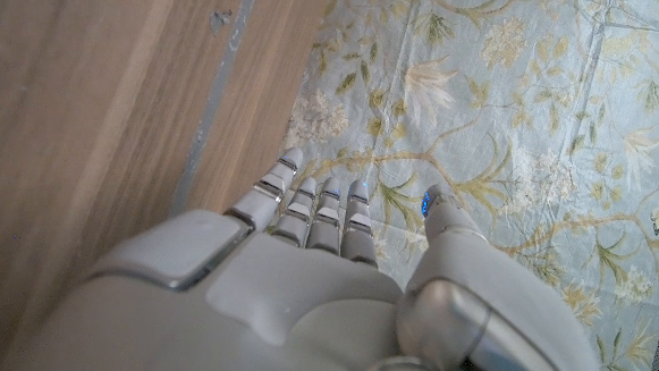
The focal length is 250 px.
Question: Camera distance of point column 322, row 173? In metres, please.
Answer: 0.468 m

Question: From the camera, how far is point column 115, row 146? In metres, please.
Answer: 0.143 m

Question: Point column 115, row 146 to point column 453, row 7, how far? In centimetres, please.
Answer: 53.9 cm

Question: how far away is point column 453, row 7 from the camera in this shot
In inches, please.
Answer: 17.9 in

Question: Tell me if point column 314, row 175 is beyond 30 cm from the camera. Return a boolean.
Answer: True

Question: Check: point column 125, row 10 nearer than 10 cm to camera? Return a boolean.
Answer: False

